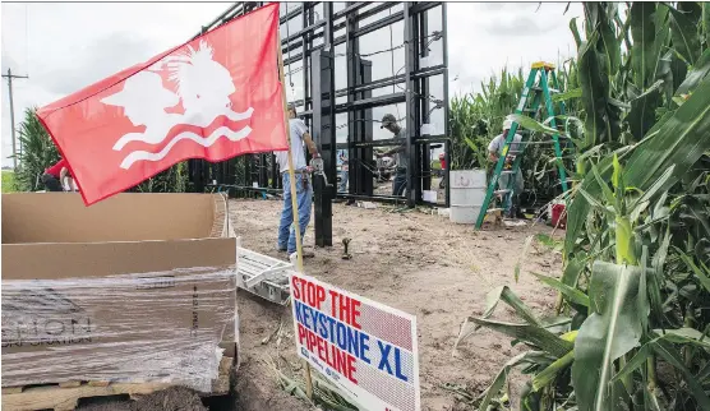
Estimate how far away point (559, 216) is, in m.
6.230
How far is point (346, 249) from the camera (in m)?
5.262
